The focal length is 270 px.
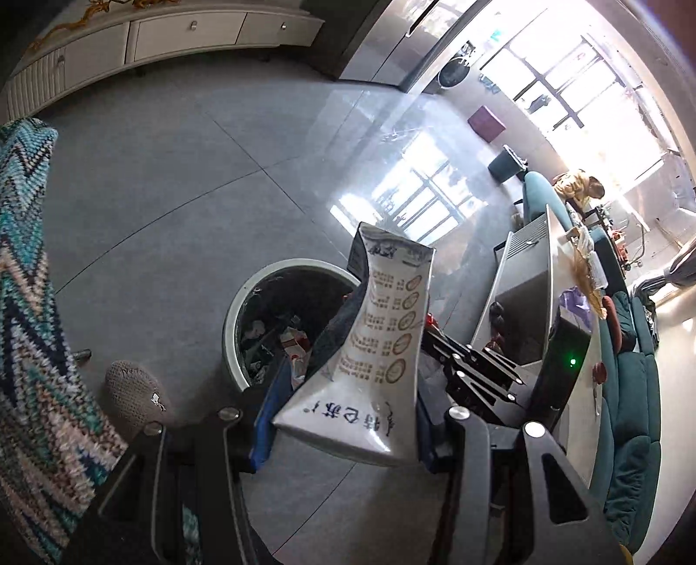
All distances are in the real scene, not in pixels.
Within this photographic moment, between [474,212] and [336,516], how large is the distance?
158.1cm

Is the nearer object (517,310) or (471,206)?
(517,310)

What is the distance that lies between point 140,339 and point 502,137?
13.177 feet

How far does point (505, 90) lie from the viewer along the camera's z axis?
7.526ft

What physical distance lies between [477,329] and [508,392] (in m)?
0.612

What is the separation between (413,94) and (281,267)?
260.4cm

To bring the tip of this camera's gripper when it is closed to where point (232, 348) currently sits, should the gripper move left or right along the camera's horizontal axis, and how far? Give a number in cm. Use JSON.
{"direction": "left", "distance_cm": 13.7}

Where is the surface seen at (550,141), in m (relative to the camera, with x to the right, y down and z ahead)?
(2.694, -1.994, 2.281)

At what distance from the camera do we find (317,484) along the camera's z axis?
0.489 m

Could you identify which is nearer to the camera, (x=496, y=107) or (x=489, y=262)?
(x=489, y=262)

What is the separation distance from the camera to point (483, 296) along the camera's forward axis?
1070 mm

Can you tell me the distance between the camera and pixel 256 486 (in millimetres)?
432

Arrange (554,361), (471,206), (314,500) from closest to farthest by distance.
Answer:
1. (554,361)
2. (314,500)
3. (471,206)

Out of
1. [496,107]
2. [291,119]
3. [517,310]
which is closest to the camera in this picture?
[517,310]

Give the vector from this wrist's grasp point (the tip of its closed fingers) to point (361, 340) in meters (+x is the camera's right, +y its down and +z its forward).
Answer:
(0.007, -0.016, -0.028)

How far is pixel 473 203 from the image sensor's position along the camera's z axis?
1448 millimetres

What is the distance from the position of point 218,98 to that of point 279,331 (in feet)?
3.432

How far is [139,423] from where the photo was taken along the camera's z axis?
327 millimetres

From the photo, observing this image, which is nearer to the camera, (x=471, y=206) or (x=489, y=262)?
(x=489, y=262)

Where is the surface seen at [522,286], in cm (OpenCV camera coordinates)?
(58.3, -2.2, 74.0)

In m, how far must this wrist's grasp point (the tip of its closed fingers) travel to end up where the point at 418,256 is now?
0.069

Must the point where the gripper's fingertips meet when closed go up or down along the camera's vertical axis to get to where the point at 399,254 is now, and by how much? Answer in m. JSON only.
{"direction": "up", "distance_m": 0.055}

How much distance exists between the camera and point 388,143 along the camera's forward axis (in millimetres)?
1227

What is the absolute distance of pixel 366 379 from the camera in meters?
0.091

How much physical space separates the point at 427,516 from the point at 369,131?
64.51 inches

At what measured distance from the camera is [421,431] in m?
0.076

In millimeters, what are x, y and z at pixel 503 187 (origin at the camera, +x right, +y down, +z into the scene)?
(1491, -990, 2042)
